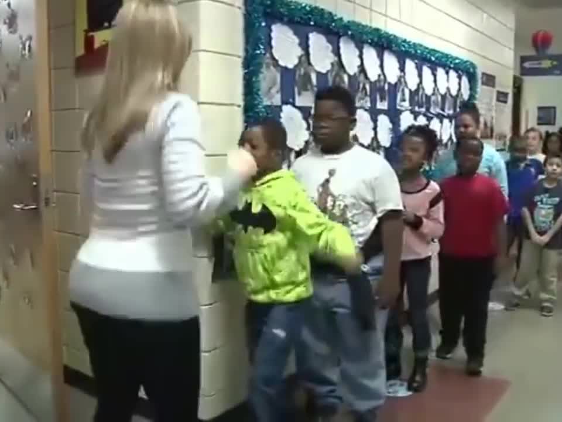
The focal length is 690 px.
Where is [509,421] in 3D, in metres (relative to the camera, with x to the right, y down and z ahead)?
(1.03, 0.95, 3.12)

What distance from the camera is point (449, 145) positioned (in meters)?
5.15

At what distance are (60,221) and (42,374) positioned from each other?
0.81 m

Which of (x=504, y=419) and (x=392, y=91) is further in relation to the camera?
(x=392, y=91)

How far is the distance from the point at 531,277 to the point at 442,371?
1.95m

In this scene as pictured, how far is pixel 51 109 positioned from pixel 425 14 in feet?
8.78

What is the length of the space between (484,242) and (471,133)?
73 cm

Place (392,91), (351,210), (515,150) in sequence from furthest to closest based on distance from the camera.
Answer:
(515,150)
(392,91)
(351,210)

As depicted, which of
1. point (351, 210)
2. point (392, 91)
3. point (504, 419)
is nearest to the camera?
point (351, 210)

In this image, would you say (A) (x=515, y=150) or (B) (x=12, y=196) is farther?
(A) (x=515, y=150)

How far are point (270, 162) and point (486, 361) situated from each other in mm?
2215

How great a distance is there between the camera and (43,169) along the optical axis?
2837mm

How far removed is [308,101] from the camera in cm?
338

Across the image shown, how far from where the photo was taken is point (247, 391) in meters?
3.12

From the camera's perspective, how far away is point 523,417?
3.17 meters

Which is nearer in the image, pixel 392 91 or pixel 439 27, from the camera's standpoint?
pixel 392 91

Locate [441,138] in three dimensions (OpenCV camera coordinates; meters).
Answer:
(1.17, -0.53, 5.03)

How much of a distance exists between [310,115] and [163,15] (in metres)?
1.91

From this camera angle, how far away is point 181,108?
4.92 feet

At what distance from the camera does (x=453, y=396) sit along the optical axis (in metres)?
3.42

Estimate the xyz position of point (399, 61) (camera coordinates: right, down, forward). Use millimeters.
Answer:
(744, -935, 4306)

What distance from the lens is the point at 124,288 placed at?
4.96ft

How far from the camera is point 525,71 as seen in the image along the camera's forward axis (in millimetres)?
8803
